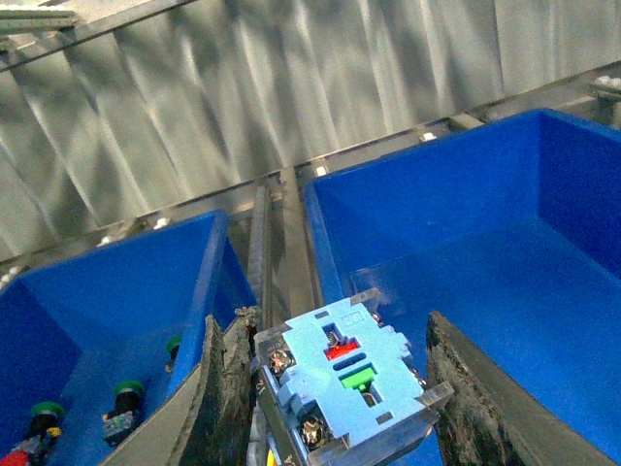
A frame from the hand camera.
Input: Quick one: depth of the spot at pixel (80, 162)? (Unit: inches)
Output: Its depth is about 41.5 in.
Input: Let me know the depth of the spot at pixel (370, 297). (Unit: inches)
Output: Maybe 4.0 in.
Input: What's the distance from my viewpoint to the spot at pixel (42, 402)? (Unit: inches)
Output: I'd estimate 20.9 in.
